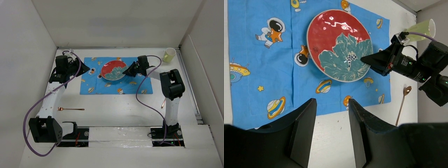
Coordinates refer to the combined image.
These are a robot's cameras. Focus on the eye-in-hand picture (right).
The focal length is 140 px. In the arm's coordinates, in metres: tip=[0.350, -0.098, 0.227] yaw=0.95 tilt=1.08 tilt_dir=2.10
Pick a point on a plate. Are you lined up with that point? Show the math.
Plate: at (339, 46)
Going straight down, the gripper lands at: (280, 96)
Error right in the image ≈ 0.161 m
Error up in the image ≈ 0.146 m
Image right, in the arm's axes = (cos(yaw), sin(yaw)) = (cos(0.95), sin(0.95)) = (0.582, 0.813)
Image up, in the arm's axes = (-sin(yaw), cos(yaw)) = (-0.813, 0.582)
Move = error right × image right + error up × image up = 0.161 × (0.582, 0.813) + 0.146 × (-0.813, 0.582) = (-0.025, 0.216) m
Goal = tip + move = (0.350, -0.098) + (-0.025, 0.216) = (0.325, 0.118) m
Distance to move = √((-0.025)² + 0.216²) = 0.217 m
Lined up (within 0.02 m)? 0.217 ≥ 0.02, so no
